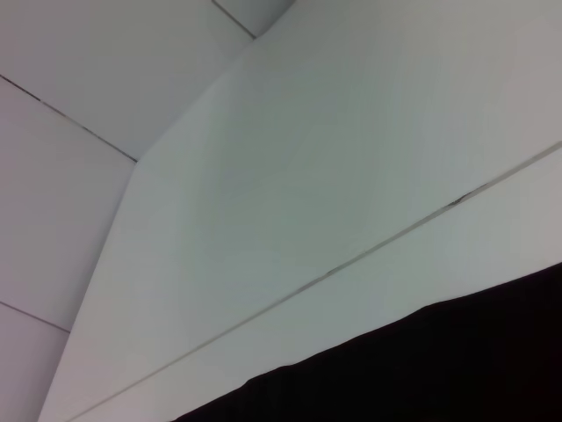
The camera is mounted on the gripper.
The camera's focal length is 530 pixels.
need distance the spot at pixel x=196, y=312 to the spot at pixel x=237, y=142
[A] 0.09 metres
[B] 0.16 metres
[C] 0.26 metres
[D] 0.06 metres
=> C
Out of the spot at pixel x=340, y=361 and the spot at pixel x=119, y=32, which is closer in?
[A] the spot at pixel x=340, y=361
[B] the spot at pixel x=119, y=32
=> A
Between the spot at pixel x=340, y=361 and the spot at pixel x=277, y=31, what's the distance?
[A] 0.64 metres
[B] 0.26 metres
[C] 0.40 metres
[D] 1.00 metres
=> A
Depth to the spot at pixel x=237, y=142, please.
[A] 0.36 metres
[B] 0.73 metres
[C] 1.49 metres
[D] 3.06 metres
=> B
